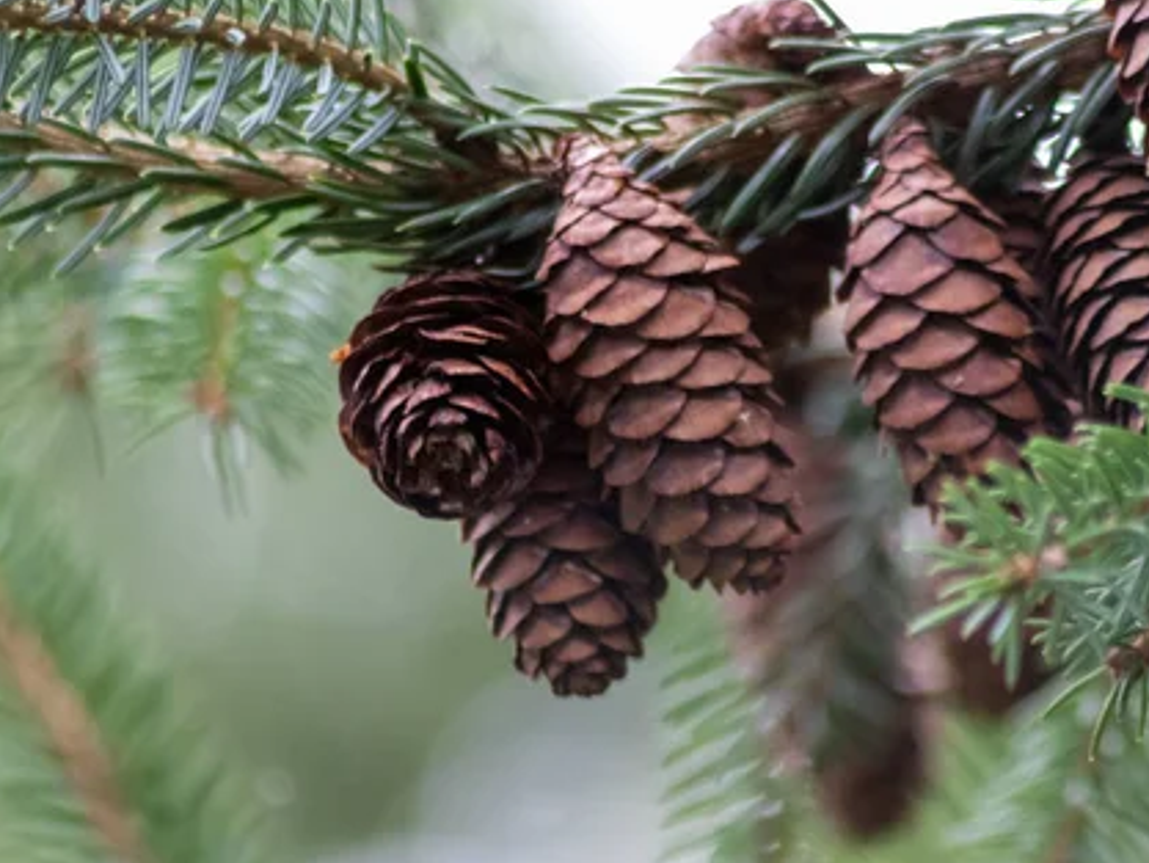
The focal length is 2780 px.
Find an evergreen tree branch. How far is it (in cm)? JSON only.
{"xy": [50, 712], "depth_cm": 39.6}
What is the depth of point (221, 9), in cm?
29.5
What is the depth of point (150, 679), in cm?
40.1
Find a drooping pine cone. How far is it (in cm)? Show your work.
Pixel: (668, 379)
Edge pixels: (574, 141), (750, 588)
Apparent size = √((750 − 574)² + (588 − 141)²) = 480 px
Physical size ≈ 4.9 cm
Distance from the camera = focal length × physical size / apparent size = 2780 × 4.9 / 480 = 28.4 cm
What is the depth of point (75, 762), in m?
0.394
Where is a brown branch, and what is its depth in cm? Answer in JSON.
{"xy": [152, 158], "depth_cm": 30.4}
